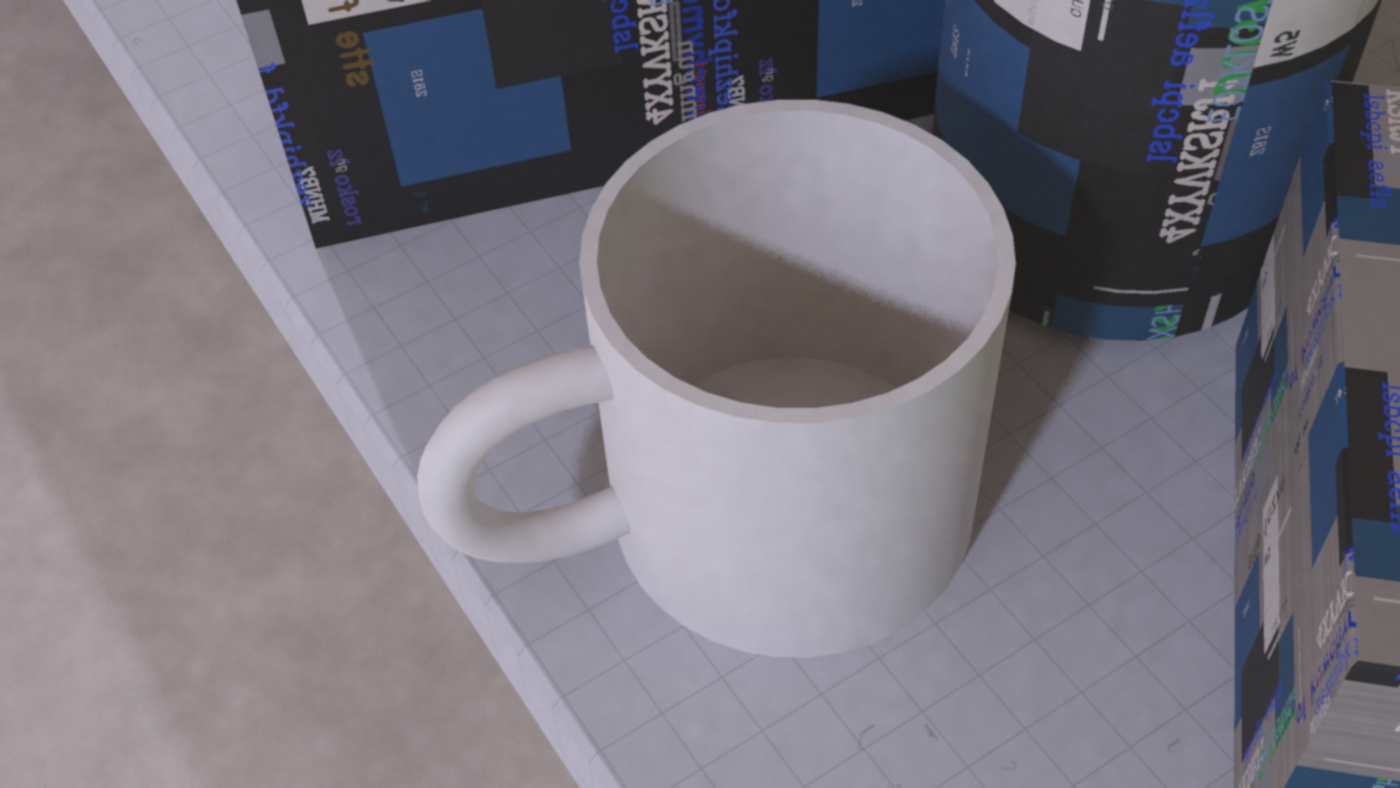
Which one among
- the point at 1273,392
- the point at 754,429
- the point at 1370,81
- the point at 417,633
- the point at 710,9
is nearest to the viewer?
the point at 754,429

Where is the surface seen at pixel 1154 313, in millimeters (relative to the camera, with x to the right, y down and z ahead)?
(98, -17, 365)

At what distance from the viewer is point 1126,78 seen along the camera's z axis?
1.034ft

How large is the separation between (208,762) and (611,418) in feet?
2.676

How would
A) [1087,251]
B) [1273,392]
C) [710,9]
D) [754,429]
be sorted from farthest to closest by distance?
[710,9] > [1087,251] > [1273,392] > [754,429]

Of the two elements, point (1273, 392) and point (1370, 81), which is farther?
point (1370, 81)

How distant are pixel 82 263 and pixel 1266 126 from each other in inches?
44.54

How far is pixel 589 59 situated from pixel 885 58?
0.241 feet

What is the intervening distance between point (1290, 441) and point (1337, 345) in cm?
3.2

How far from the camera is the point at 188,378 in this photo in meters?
1.223

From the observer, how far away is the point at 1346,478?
0.855 feet

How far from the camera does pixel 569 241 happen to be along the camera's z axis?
405 millimetres

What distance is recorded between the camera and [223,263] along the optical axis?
1290 millimetres

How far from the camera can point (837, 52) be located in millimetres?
400

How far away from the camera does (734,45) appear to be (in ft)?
1.280

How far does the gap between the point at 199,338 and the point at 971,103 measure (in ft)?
3.251

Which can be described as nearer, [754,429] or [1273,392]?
[754,429]

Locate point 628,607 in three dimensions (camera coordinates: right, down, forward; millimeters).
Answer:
(-14, 43, 343)

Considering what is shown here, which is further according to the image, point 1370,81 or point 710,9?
point 1370,81

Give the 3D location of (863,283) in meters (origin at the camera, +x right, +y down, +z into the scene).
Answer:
(0.034, -0.023, 0.350)

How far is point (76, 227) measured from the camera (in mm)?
1319

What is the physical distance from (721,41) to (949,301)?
0.095 m

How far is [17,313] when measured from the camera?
4.156ft
